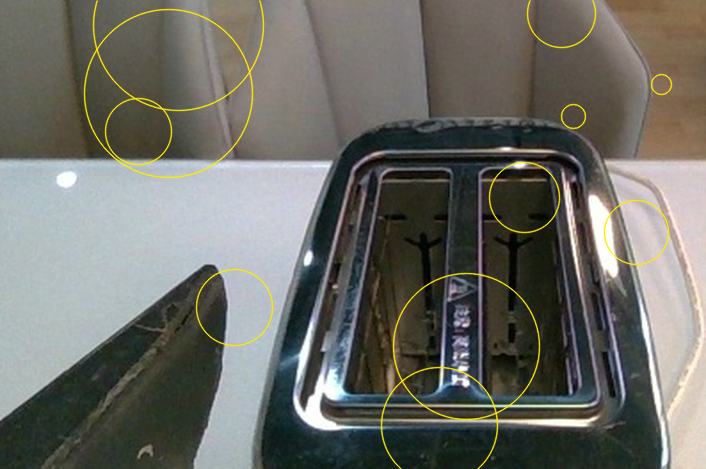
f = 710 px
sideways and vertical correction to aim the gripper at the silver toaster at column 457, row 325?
Translate 0.3 inches to the left and 5.4 inches down.
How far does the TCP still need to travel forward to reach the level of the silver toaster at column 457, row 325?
Still 5.2 inches.
